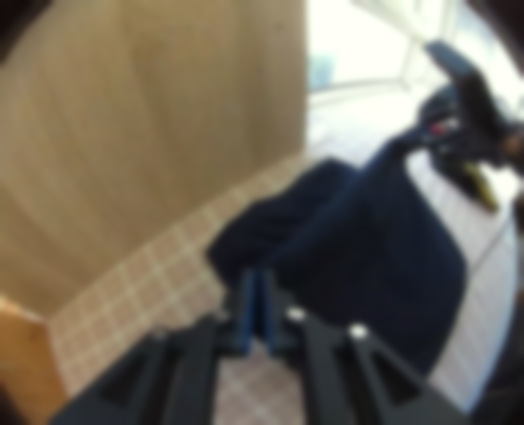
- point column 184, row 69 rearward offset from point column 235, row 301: 4 centimeters
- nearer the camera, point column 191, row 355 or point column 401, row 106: Point column 191, row 355
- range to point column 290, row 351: 6 centimeters
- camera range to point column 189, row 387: 4 centimeters
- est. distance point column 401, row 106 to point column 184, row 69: 74 centimeters
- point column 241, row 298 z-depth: 9 centimeters
